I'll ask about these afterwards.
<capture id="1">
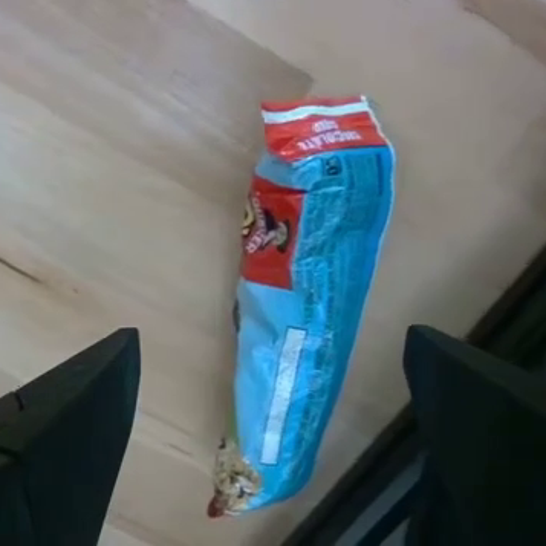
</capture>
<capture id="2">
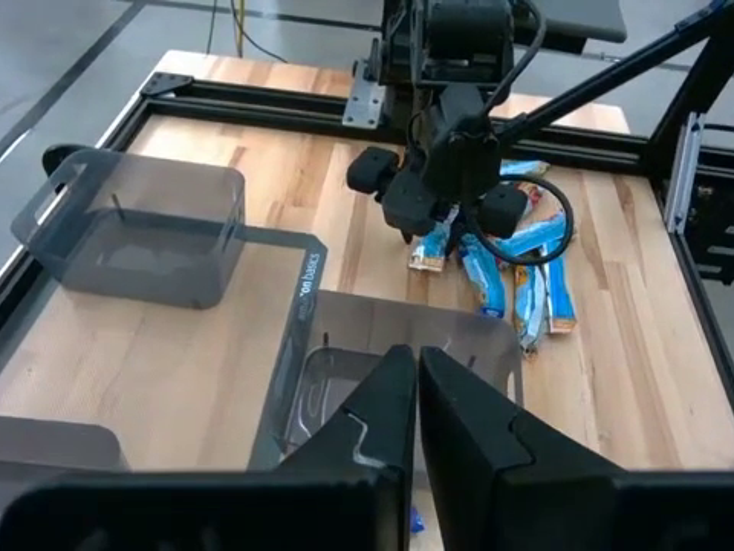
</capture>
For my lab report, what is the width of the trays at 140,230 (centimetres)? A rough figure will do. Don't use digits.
twenty-one centimetres
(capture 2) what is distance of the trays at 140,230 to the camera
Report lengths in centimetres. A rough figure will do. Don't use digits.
fifty-seven centimetres
